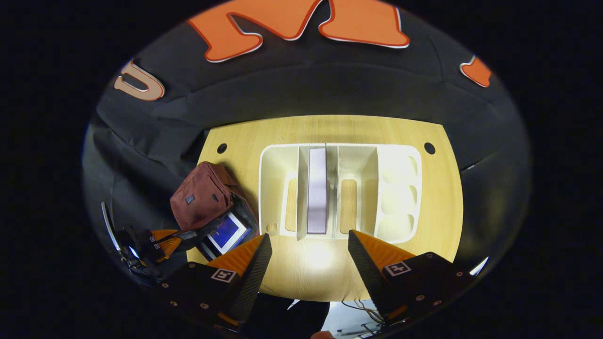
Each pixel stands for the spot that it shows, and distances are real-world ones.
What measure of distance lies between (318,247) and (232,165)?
18.18 inches

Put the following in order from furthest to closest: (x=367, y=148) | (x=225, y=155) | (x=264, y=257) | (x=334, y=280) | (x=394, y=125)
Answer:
(x=225, y=155), (x=394, y=125), (x=334, y=280), (x=367, y=148), (x=264, y=257)

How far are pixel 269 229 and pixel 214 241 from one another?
24.7 cm

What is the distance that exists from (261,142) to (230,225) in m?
0.365

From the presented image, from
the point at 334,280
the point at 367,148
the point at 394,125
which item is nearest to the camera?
the point at 367,148

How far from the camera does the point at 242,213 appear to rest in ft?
1.463

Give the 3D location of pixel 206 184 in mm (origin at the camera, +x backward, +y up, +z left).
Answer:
(-429, -44, 320)

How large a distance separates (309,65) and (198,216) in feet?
1.953

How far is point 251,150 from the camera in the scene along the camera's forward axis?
1.848ft

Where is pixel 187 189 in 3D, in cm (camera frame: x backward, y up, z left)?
(-42.8, -6.5, 41.5)

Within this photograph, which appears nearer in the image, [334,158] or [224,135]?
[334,158]

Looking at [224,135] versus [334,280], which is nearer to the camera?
[334,280]

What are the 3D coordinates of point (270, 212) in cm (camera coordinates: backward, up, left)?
(-37.8, -11.7, 8.5)

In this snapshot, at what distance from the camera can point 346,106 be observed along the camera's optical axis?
16.57 inches

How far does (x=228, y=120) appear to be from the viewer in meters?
0.531

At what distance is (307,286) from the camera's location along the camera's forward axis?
351 millimetres

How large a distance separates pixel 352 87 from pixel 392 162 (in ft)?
0.746

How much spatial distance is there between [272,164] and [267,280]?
0.434m

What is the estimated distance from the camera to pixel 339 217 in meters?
0.417

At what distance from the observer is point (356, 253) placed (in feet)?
0.363

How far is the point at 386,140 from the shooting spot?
0.475 m

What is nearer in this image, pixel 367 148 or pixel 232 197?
pixel 367 148

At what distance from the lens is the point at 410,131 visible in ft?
1.525
